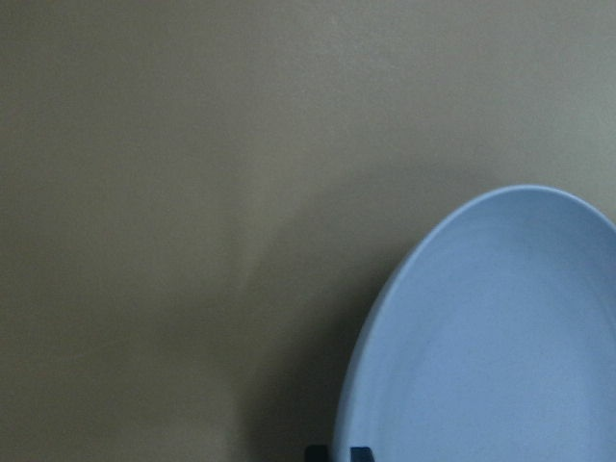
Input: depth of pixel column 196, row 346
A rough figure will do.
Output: Looks like 18 cm.
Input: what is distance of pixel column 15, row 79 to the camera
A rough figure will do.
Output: 16 cm, roughly.
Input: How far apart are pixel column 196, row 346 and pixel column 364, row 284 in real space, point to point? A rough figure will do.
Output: approx 8 cm
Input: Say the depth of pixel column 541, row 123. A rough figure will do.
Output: It's roughly 25 cm from the lens.
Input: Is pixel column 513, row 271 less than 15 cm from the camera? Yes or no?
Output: no
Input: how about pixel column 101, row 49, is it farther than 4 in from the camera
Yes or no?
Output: yes
